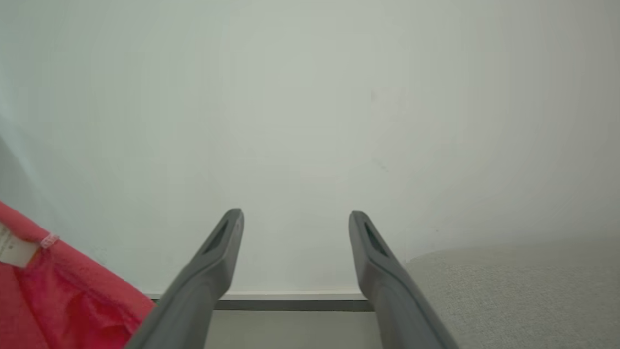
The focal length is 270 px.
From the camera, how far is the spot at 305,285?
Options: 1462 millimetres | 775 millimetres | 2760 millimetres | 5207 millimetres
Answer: 775 millimetres
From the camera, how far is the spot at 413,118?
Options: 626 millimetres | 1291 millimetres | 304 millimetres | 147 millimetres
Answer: 626 millimetres
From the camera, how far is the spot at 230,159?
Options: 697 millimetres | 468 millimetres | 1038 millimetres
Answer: 697 millimetres
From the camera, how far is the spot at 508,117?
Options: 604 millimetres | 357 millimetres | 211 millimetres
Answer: 604 millimetres
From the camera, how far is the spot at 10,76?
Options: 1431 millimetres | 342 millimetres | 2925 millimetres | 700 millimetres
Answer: 700 millimetres
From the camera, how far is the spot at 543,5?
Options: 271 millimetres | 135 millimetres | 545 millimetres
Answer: 545 millimetres
